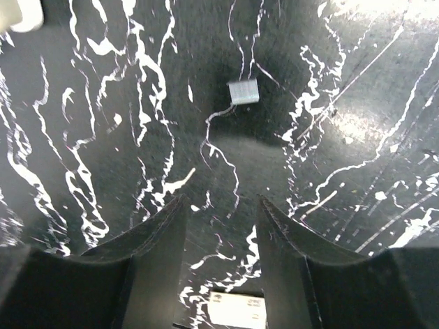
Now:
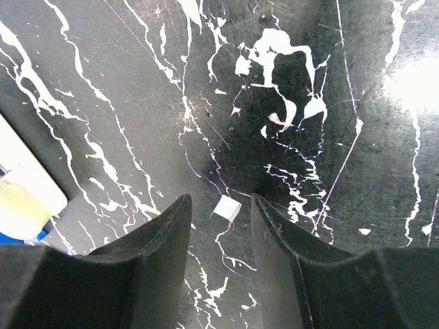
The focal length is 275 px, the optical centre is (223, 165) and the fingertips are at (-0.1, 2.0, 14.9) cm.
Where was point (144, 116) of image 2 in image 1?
out of view
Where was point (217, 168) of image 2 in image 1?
[255, 34]
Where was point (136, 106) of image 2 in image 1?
out of view
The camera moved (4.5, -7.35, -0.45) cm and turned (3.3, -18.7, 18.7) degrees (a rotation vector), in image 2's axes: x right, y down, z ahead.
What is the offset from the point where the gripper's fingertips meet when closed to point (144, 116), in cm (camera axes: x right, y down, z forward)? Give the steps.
Same point in image 1: out of view, so can't triangulate
Estimated depth ≈ 14.1 cm
Right of the camera = (x − centre x) × depth ÷ focal length = (144 − 223) × 14.1 ÷ 275 = -4.1 cm
Down from the camera = (y − centre y) × depth ÷ focal length = (116 − 165) × 14.1 ÷ 275 = -2.5 cm
From the fingertips = (right, down, depth) − fingertips = (-4.1, -2.5, 14.1) − (-0.1, 2.0, 14.9) = (-4.0, -4.5, -0.8) cm
Between the fingers? no
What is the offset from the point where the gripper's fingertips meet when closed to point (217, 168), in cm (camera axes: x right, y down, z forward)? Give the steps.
Same point in image 1: (255, 34)
Lens distortion: small
With the camera's turn undone = (255, 34) rotated by (-3.3, 18.7, -18.7) degrees = (304, 26)
Shift in y = 26 − 168 = -142 px
Pixels from centre = 26 − 165 = -139 px
Depth = (focal length × move down − pixels from centre × move ahead) ÷ shift = (275 × (-7.35) − (-139) × (-0.45)) ÷ (-142) = (-2021.25 − 62.55) ÷ (-142) = -2083.8 ÷ (-142) = 14.7 cm
Right of the camera = (x − centre x) × depth ÷ focal length = (217 − 223) × 14.7 ÷ 275 = -0.3 cm
Down from the camera = (y − centre y) × depth ÷ focal length = (168 − 165) × 14.7 ÷ 275 = 0.2 cm
From the fingertips = (right, down, depth) − fingertips = (-0.3, 0.2, 14.7) − (-0.1, 2.0, 14.9) = (-0.2, -1.8, -0.2) cm
Between the fingers? maybe
